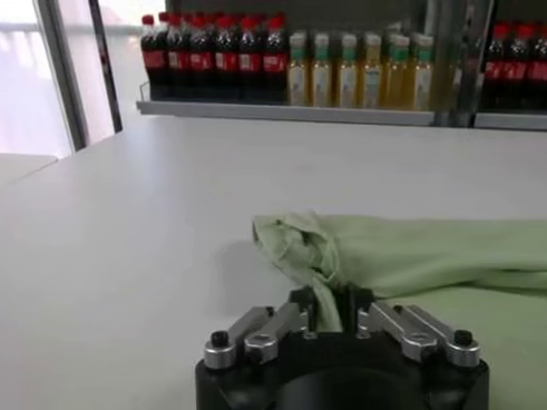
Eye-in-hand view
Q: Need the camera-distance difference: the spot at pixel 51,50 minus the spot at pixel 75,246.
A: 147.9 centimeters.
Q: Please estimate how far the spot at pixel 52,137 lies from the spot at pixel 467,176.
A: 212.6 centimeters.
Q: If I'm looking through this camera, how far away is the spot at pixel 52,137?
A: 201.4 centimeters.
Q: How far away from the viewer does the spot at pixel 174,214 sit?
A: 34.8 centimeters.
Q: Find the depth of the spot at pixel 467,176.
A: 42.1 centimeters.
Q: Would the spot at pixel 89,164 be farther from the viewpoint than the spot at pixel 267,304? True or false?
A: True.
